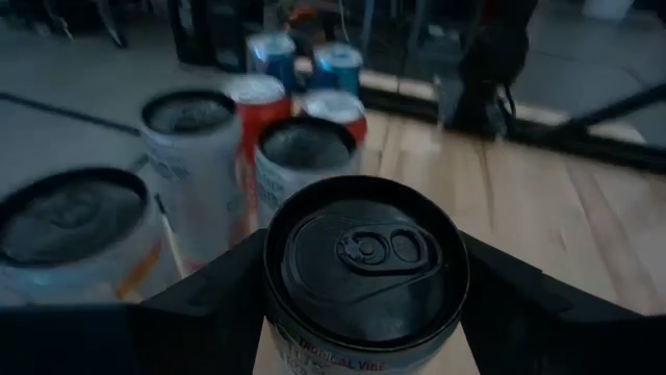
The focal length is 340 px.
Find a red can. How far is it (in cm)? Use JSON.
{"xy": [331, 104], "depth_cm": 29.0}
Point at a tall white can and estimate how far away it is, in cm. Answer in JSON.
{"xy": [190, 128], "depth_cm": 18.4}
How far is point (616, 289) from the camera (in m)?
0.382
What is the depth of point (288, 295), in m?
0.081
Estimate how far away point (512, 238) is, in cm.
42.9
